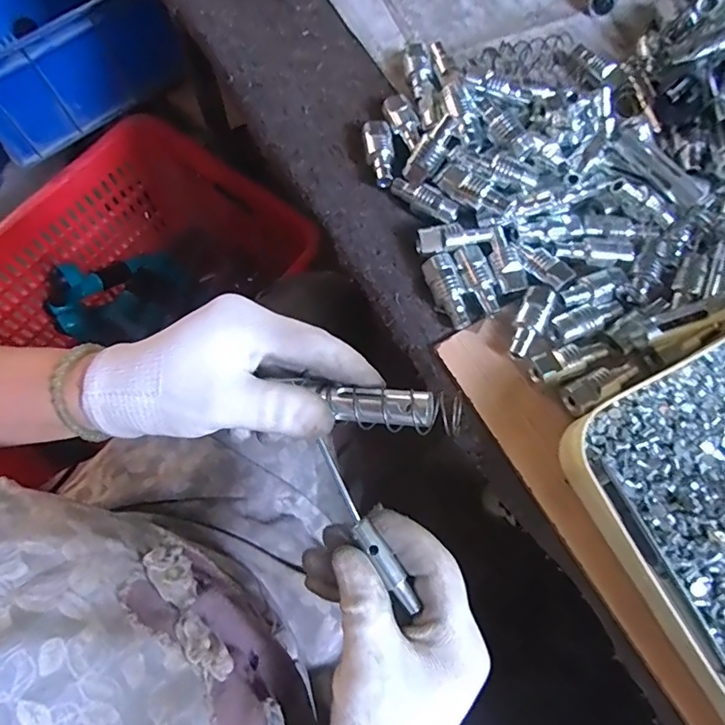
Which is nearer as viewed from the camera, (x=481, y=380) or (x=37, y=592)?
(x=37, y=592)

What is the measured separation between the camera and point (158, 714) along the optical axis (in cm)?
19.4

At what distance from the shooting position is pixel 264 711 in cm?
24.0

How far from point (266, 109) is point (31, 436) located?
0.962ft

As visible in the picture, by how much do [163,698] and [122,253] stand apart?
2.829 feet

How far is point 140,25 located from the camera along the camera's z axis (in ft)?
2.256

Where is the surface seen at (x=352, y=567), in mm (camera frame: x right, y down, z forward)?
(-5, 100, 244)

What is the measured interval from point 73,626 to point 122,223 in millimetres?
821

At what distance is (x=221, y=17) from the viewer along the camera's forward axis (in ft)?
1.391

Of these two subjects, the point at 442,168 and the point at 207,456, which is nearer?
the point at 442,168

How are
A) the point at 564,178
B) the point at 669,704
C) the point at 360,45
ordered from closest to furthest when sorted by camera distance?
1. the point at 669,704
2. the point at 564,178
3. the point at 360,45

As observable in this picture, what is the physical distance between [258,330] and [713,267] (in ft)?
1.034

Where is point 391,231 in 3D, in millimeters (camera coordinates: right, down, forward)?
(22, -97, 370)

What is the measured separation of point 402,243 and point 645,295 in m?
0.172

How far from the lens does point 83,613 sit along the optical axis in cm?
19.9

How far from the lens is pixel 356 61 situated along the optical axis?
41.5 cm

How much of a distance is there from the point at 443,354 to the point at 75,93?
2.343 feet

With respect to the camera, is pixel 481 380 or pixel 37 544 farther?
pixel 481 380

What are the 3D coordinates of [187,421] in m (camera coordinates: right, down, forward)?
(-0.086, 0.029, 0.245)

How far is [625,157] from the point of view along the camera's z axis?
37.0 cm

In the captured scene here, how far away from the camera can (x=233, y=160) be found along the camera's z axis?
100.7cm

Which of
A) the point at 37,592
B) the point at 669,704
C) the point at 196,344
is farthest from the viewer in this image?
the point at 669,704

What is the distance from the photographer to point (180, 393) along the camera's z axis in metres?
0.241
